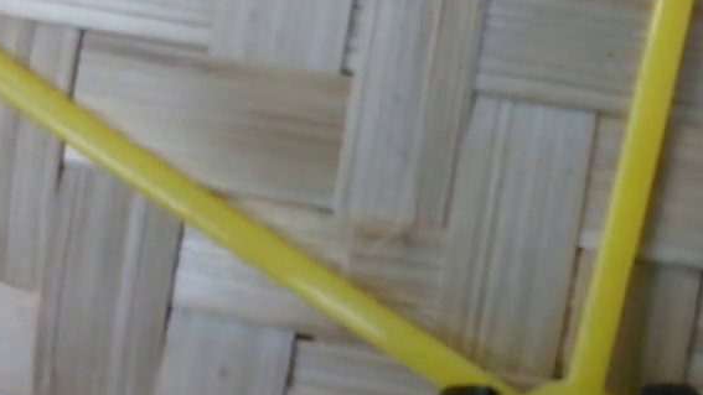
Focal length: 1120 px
[request] Estimate the camera's range to the point at 387,102. Use inches.
[reply] 5.0
[request] I'd like the distance from the camera to the point at 652,100. Use inches.
[reply] 4.8
[request] Report the point-to-point distance between the point at 430,105 and the point at 215,294. Use inches.
[reply] 1.3
[request] How far away does the point at 605,225 sit from the point where this was shot in inches?
[reply] 4.8
[request] i need the depth for the point at 649,97
Use inches.
[reply] 4.8
[request] How far are the point at 649,97 and the point at 605,225 from each other in inches?
[reply] 0.6
[request] Tell me how far into the scene the point at 215,294 sits, measured from the camera. Use inches.
[reply] 5.1
